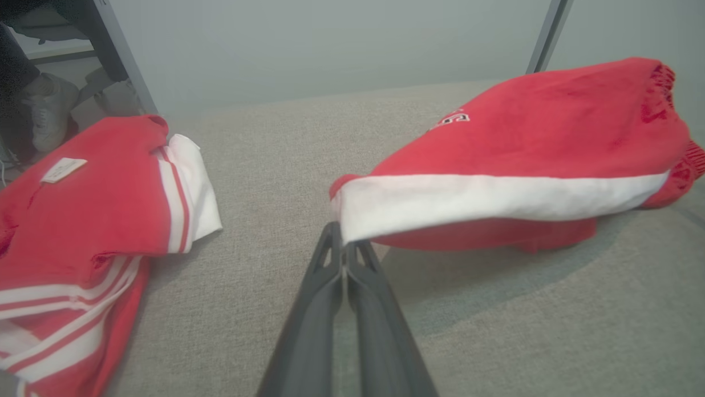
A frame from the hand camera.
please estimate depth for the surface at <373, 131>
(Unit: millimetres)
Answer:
Somewhere near 295 mm.
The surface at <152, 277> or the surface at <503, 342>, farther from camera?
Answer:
The farther one is the surface at <152, 277>.
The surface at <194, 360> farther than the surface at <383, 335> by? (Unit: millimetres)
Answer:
Estimated 81 mm.
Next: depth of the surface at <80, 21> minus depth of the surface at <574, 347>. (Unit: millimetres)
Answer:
Roughly 507 mm farther from the camera.
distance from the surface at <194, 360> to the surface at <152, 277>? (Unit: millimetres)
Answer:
About 64 mm, straight-line.
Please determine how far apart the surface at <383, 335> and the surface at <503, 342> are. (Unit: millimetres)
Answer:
Somewhere around 125 mm.
